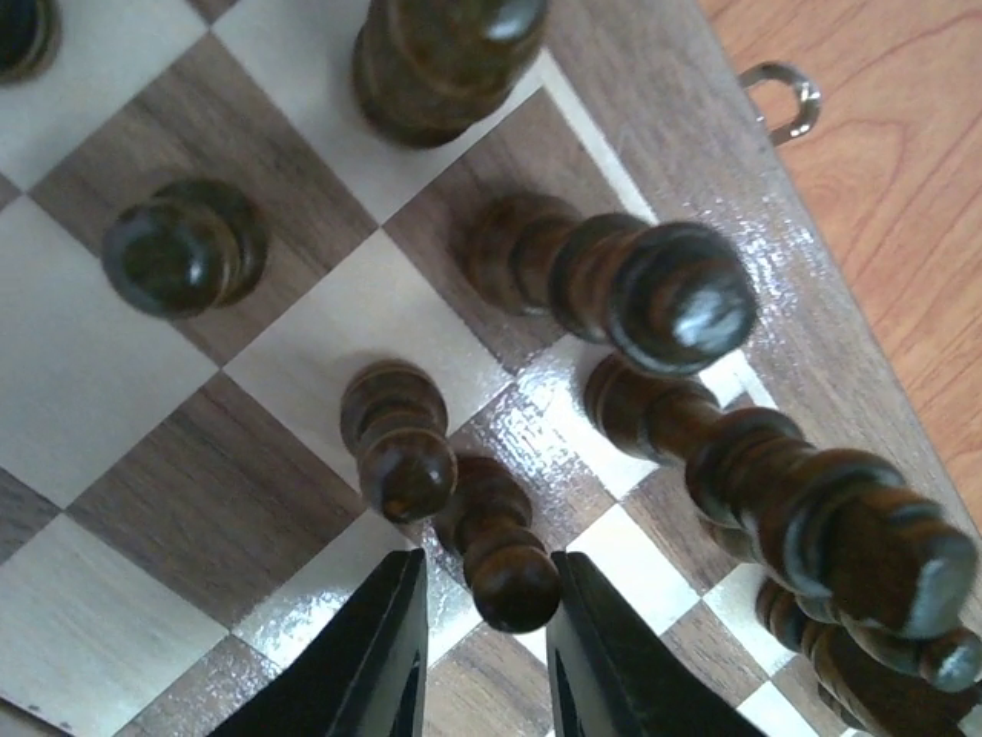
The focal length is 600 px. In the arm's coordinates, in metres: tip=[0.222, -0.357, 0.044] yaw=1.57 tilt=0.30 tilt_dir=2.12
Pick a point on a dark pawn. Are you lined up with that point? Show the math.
Dark pawn: at (510, 571)
Where the gripper would land: (479, 564)
Gap right in the picture ~ -0.002 m
Gap up in the picture ~ 0.014 m
Picture right, in the arm's axes = (cos(yaw), sin(yaw)) = (cos(1.57), sin(1.57)) = (0.001, 1.000)
Picture up, in the arm's axes = (-sin(yaw), cos(yaw)) = (-1.000, 0.001)
Move = gap right * picture right + gap up * picture up = -0.002 * (0.001, 1.000) + 0.014 * (-1.000, 0.001) = (-0.014, -0.002) m
Goal = tip + move = (0.222, -0.357) + (-0.014, -0.002) = (0.208, -0.359) m
Length of the move = sqrt((-0.014)**2 + (-0.002)**2) = 0.014 m
Lined up (within 0.02 m)? 0.014 < 0.02, so yes
